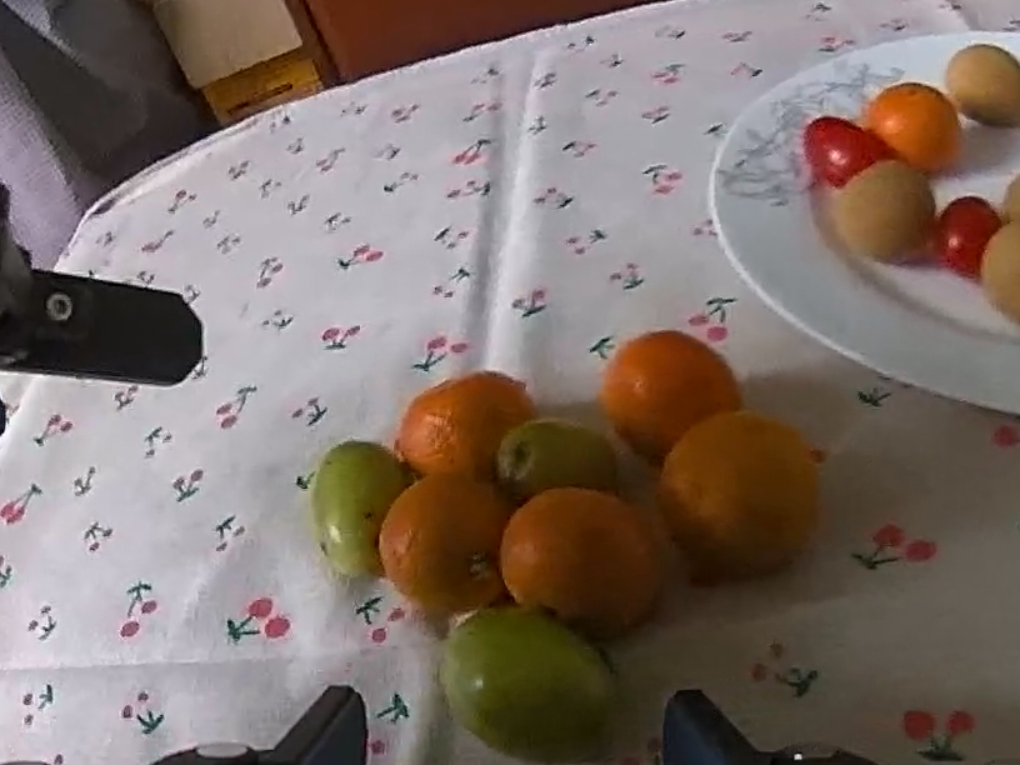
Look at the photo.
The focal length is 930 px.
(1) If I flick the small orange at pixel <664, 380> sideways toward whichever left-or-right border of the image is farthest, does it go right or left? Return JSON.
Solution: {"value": "left"}
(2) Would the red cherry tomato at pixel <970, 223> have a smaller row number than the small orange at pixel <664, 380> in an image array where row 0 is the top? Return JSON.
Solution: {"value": "yes"}
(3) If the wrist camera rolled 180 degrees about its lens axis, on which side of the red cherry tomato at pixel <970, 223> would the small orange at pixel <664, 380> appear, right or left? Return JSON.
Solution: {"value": "right"}
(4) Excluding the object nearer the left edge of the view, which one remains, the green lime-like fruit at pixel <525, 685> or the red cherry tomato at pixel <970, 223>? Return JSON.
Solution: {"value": "the red cherry tomato"}
